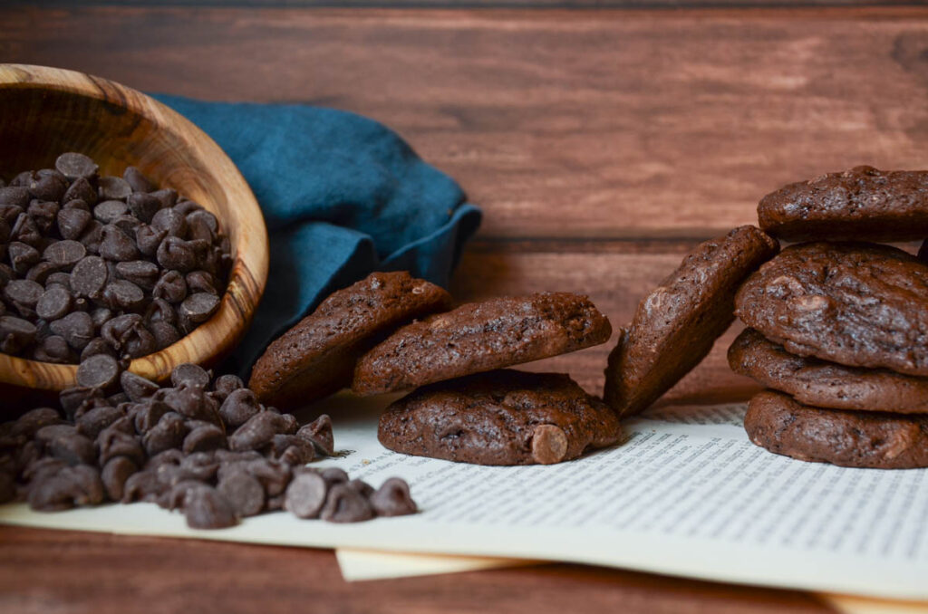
From the chocolate cookie seen at [481, 340] to the blue linen napkin seen at [333, 206] it is 0.10 m.
The span of the chocolate cookie seen at [481, 340] along its longest direction is 0.06 m.
From the camera's viewpoint, the farther of the chocolate cookie seen at [481, 340] and the blue linen napkin is the blue linen napkin.
